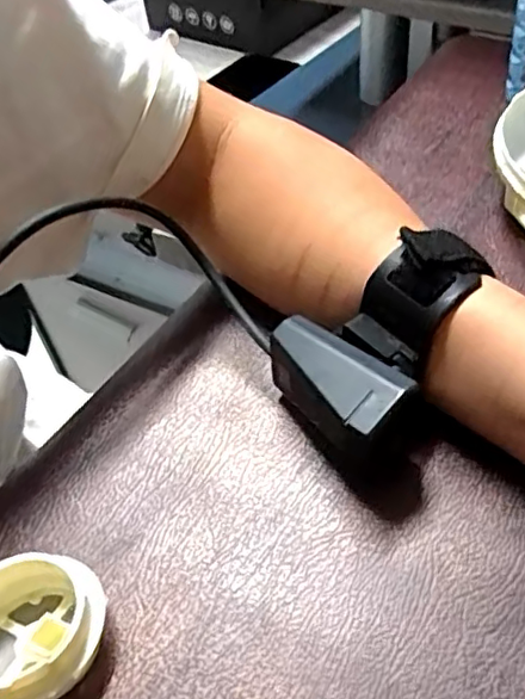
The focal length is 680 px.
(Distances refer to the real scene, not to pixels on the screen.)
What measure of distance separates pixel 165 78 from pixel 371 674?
24.8cm

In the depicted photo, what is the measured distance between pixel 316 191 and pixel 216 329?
0.279ft

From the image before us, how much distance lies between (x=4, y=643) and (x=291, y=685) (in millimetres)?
97

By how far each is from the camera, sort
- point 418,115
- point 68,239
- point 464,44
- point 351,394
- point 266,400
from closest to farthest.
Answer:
1. point 351,394
2. point 266,400
3. point 68,239
4. point 418,115
5. point 464,44

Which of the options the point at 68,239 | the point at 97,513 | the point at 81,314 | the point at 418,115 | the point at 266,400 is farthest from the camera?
the point at 81,314

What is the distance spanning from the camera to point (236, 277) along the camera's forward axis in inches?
13.13

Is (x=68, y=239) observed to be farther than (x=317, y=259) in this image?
Yes

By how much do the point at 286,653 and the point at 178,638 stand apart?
3.7 centimetres

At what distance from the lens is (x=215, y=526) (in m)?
0.26

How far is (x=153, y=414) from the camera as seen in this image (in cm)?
30.4

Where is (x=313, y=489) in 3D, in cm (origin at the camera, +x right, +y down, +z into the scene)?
(2.1, 5.5, 26.6)

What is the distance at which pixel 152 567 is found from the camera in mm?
254

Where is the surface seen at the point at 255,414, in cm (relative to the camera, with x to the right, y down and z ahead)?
(-0.1, 2.8, 29.8)

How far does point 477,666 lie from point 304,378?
11.7 centimetres

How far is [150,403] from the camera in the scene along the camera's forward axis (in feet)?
1.01

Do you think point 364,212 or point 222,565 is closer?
point 222,565

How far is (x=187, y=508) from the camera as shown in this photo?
10.61 inches

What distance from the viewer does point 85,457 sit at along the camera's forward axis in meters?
0.29

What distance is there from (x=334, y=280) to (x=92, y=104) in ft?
0.40

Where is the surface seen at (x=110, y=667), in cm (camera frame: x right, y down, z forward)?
(-4.8, 10.4, 23.2)

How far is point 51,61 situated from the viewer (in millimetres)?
267

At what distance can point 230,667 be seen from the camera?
226 mm

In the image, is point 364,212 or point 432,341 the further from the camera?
point 364,212
